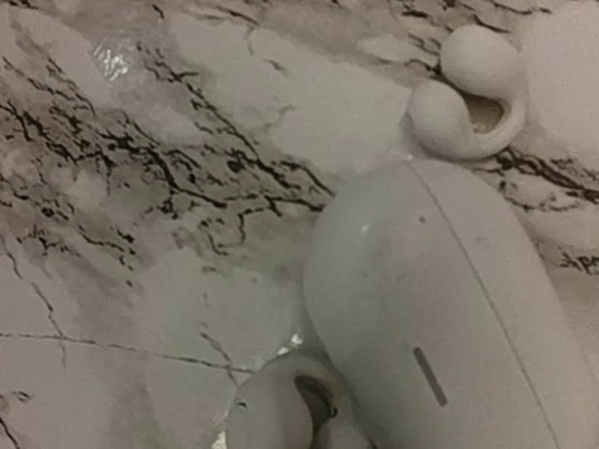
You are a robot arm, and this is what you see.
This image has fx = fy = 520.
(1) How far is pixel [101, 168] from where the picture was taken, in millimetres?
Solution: 108 millimetres.
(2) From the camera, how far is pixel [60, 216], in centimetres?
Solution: 10.7 centimetres.
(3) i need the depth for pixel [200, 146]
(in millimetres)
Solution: 107 millimetres.
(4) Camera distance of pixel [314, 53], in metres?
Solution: 0.108 metres.
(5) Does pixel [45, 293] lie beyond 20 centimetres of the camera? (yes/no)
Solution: No.
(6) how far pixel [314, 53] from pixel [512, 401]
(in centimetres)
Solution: 7.9 centimetres.
